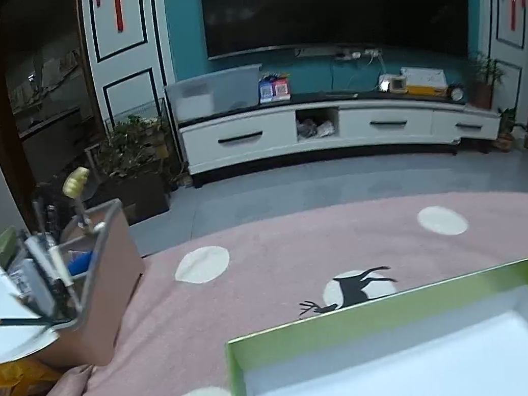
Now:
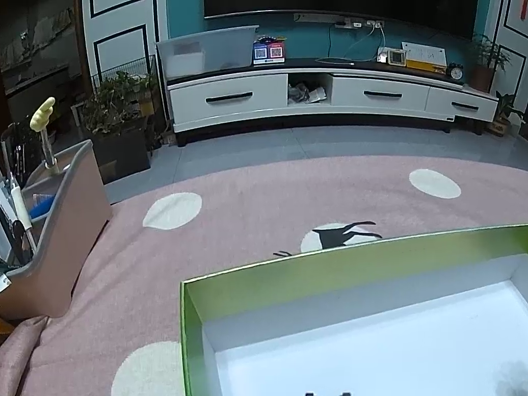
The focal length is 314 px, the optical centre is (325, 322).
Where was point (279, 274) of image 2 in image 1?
[308, 330]
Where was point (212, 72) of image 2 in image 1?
[222, 113]
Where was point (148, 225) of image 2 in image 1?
[180, 279]
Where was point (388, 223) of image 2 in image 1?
[401, 266]
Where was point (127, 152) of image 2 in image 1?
[145, 195]
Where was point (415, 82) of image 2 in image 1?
[418, 107]
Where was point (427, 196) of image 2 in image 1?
[436, 235]
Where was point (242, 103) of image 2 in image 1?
[254, 142]
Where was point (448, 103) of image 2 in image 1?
[452, 125]
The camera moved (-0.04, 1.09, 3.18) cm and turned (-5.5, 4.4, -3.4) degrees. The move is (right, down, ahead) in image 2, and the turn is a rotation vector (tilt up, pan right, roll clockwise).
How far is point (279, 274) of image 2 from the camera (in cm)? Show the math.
Match in image 1: (308, 330)
Lens distortion: small
Without the rotation = (308, 330) rotated by (5.5, -4.4, 3.4) degrees = (284, 298)
Disparity in y = 298 - 274 = 24 px
Pixels from centre = 298 - 322 = -24 px
Depth = (focal length * move down - pixels from centre * move ahead) / disparity = (314 * 1.09 - (-24) * 3.18) / 24 = (342.26 - (-76.32)) / 24 = 418.58 / 24 = 17.4 cm
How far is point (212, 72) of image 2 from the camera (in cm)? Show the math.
Match in image 1: (222, 113)
Lens distortion: too large to triangulate
Depth: about 109.3 cm
